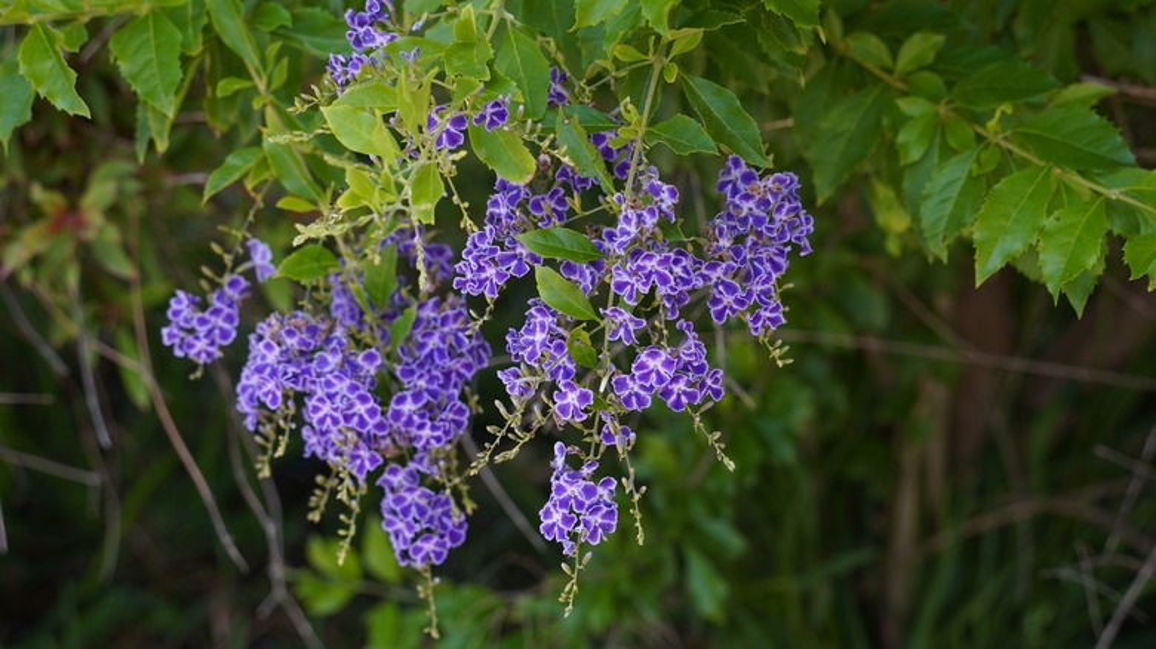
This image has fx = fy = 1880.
Question: How far back from the lens is the green leaf at [1075, 140]?
Answer: 765 millimeters

Question: Need depth of the purple flower cluster at [577, 504] from the camera.
Answer: 694 millimeters

Question: Let's figure out how wide the purple flower cluster at [577, 504] is.
Answer: 28 millimeters

Question: Measure the green leaflet at [1011, 218] for me, longest side.
Answer: 52 millimeters

Question: Distance of the green leaflet at [1011, 218] from the lens?
Answer: 728 millimeters

